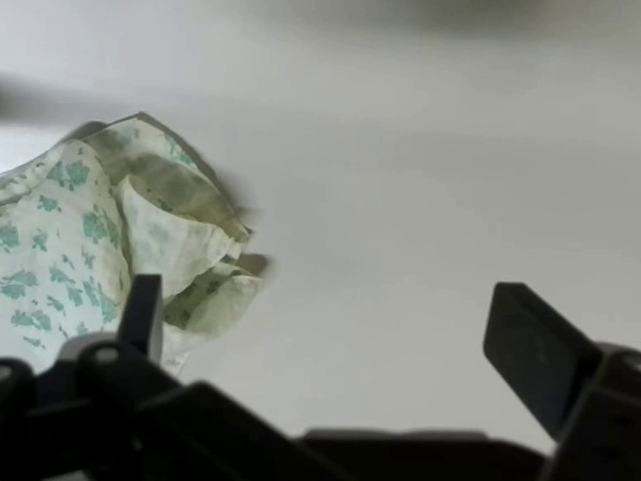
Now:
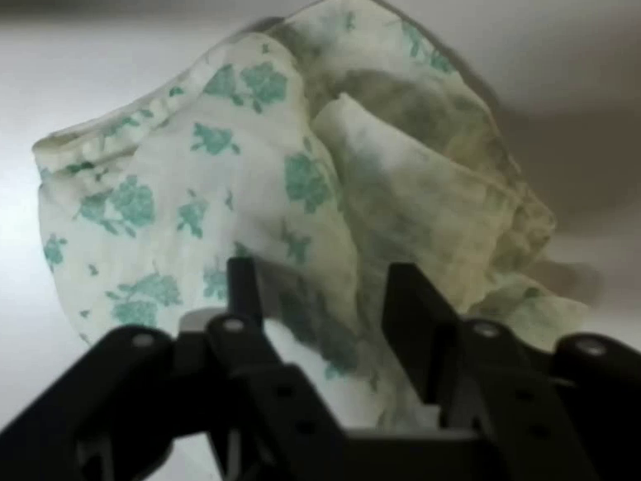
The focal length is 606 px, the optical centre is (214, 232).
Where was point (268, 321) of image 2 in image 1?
[85, 296]
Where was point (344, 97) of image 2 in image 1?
[127, 176]
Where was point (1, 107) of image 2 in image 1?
out of view
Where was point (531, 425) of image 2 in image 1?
on the gripper
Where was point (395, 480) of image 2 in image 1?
on the gripper
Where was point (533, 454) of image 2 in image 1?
on the gripper
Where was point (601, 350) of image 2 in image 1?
on the gripper
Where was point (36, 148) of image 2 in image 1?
out of view
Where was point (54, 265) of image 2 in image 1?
out of view
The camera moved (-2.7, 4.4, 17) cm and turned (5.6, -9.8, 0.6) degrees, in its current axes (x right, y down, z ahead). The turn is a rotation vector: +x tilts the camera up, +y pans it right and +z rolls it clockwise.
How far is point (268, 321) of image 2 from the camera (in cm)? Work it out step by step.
In image 1: (85, 296)
Lens distortion: small
Without the rotation = (85, 296) rotated by (-5.6, 9.8, -0.6) degrees = (190, 356)
Disparity in x = 190 − 268 = -78 px
Pixels from centre = 190 − 214 = -24 px
Depth = (focal length × move right − pixels from centre × move ahead) / disparity = (606 × (-2.7) − (-24) × 17) / (-78) = (-1636.2 − (-408)) / (-78) = -1228.2 / (-78) = 15.7 cm
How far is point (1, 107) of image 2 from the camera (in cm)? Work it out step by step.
In image 1: out of view, so can't triangulate
Depth by eye ≈ 21.6 cm
